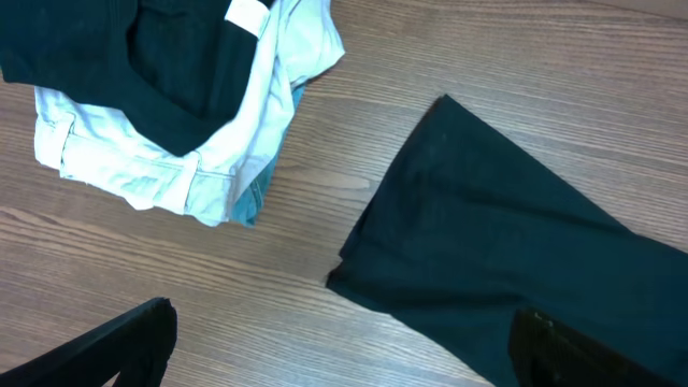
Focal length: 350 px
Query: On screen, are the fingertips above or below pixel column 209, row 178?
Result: Below
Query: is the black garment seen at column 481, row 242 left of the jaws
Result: No
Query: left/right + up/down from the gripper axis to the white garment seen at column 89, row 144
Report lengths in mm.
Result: left: 239 and down: 28
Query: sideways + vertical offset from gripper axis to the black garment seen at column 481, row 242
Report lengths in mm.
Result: right: 151 and down: 146
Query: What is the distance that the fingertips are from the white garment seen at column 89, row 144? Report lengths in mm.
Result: 339
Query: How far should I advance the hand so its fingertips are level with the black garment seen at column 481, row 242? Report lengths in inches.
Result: 10.0
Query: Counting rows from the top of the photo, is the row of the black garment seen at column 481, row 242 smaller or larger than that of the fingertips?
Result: Smaller
